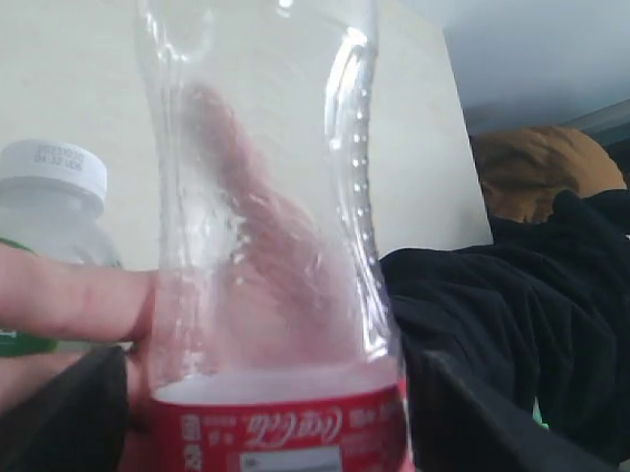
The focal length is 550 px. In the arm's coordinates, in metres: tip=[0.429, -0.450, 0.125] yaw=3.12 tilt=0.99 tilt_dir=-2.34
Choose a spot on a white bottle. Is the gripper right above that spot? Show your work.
White bottle: pixel (48, 189)
Where the gripper would land: (3, 399)
Offset right in the image ≈ -0.014 m, after correcting for the viewing angle (in raw pixels, the point is right of the landing spot)
Offset up in the image ≈ 0.072 m
Image right, in the arm's axes = (cos(yaw), sin(yaw)) = (cos(3.12), sin(3.12)) = (-1.000, 0.022)
Image up, in the arm's axes = (-sin(yaw), cos(yaw)) = (-0.022, -1.000)
Move = offset right × image right + offset up × image up = -0.014 × (-1.000, 0.022) + 0.072 × (-0.022, -1.000) = (0.012, -0.072) m
New position = tip + move = (0.429, -0.450) + (0.012, -0.072) = (0.441, -0.522) m
Distance to move = √(0.012² + (-0.072)²) = 0.073 m
Lined up (within 0.02 m)? 0.073 ≥ 0.02, so no
